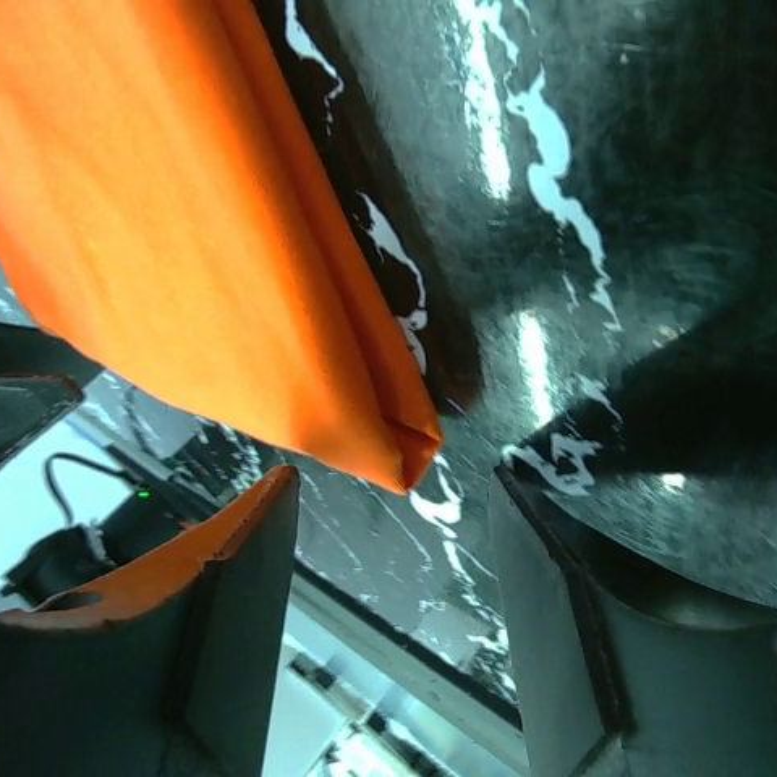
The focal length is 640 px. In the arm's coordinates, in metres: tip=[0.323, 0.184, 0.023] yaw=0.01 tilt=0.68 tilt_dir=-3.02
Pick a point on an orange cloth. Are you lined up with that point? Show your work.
Orange cloth: pixel (122, 144)
Spot straight below the gripper: (434, 431)
Error right in the image: about -0.063 m
Error up in the image: about 0.064 m
Image right, in the arm's axes = (cos(yaw), sin(yaw)) = (cos(0.01), sin(0.01)) = (1.000, 0.010)
Image up, in the arm's axes = (-sin(yaw), cos(yaw)) = (-0.010, 1.000)
Move = error right * image right + error up * image up = -0.063 * (1.000, 0.010) + 0.064 * (-0.010, 1.000) = (-0.064, 0.063) m
Target = tip + move = (0.323, 0.184) + (-0.064, 0.063) = (0.259, 0.247) m
Distance to move = sqrt((-0.064)^2 + 0.063^2) = 0.090 m
Lined up (within 0.02 m)? 0.090 >= 0.02, so no
